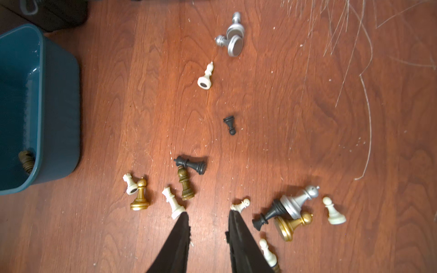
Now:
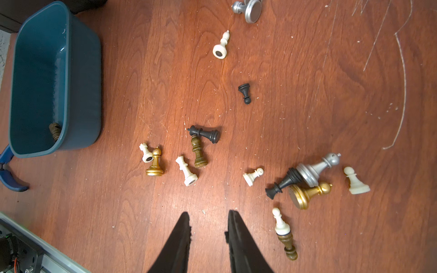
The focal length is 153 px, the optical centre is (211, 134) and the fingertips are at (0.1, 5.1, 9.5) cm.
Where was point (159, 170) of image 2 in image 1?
[144, 203]
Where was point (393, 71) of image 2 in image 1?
[359, 108]
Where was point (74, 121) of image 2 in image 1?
[50, 149]
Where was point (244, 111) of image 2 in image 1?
[229, 142]
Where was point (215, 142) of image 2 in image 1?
[202, 173]
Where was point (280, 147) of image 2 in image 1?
[264, 178]
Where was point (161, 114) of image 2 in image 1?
[145, 142]
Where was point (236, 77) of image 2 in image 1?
[221, 108]
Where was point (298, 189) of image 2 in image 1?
[282, 221]
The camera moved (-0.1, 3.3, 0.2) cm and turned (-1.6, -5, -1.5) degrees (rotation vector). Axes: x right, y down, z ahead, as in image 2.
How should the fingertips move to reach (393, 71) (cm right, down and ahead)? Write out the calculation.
Match in image 1: (359, 108)
Lens distortion: small
Corrected for the turn = (359, 108) rotated by (1.6, 5, 1.5) degrees = (389, 105)
Parallax in y = 105 - 71 = 34 px
Pixels from centre = 105 - 134 = -29 px
Depth = (focal length * move down - pixels from centre * move ahead) / parallax = (153 * 3.3 - (-29) * 0.2) / 34 = (504.9 - (-5.8)) / 34 = 510.7 / 34 = 15.0 cm
Right of the camera: about 17.9 cm
Down from the camera: about -5.8 cm
From the fingertips = (right, down, depth) - fingertips = (17.9, -5.8, 15.0) - (0.1, 5.1, 9.5) = (17.8, -10.9, 5.5) cm
Would the fingertips close on that exact spot? no
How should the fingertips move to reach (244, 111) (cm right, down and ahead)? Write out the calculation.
Match in image 1: (229, 142)
Lens distortion: small, but non-square pixels can throw off triangulation
Depth by eye: about 20.4 cm
Right of the camera: about 4.4 cm
Down from the camera: about -2.8 cm
From the fingertips = (right, down, depth) - fingertips = (4.4, -2.8, 20.4) - (0.1, 5.1, 9.5) = (4.3, -7.9, 10.9) cm
Would the fingertips close on that exact spot? no
